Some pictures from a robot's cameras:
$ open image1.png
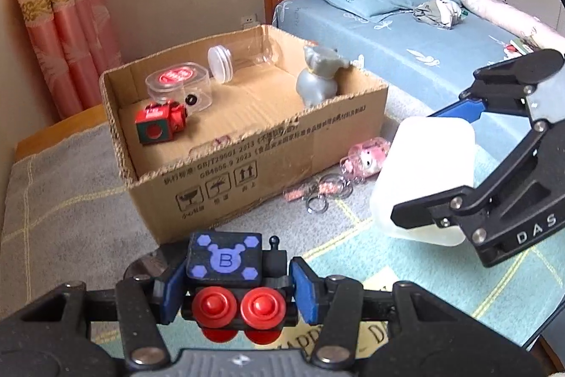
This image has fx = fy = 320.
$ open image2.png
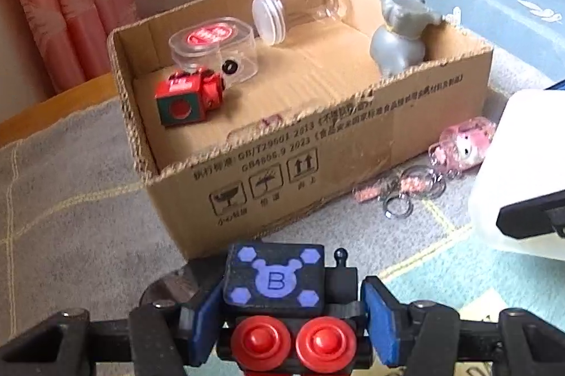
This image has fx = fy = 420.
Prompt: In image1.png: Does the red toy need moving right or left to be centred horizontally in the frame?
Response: right

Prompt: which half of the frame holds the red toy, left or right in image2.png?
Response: left

